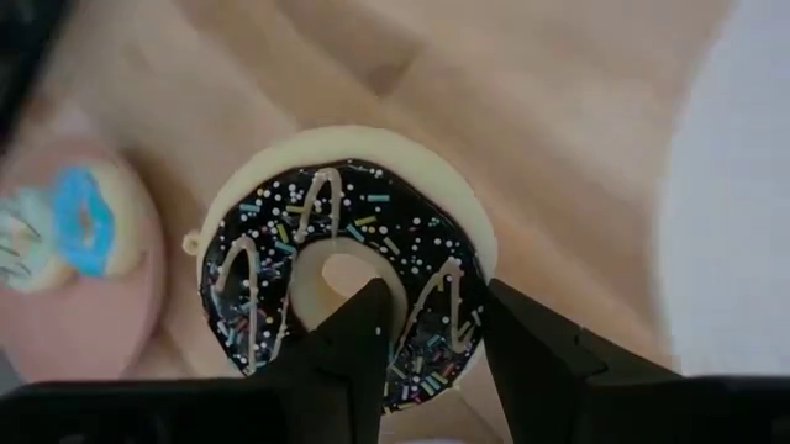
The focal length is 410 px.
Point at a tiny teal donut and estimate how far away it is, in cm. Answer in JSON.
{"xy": [83, 244], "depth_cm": 26.7}
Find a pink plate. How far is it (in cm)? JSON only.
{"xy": [78, 327], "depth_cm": 31.2}
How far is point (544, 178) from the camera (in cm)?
19.1
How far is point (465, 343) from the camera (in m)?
0.099
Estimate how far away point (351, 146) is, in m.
0.092
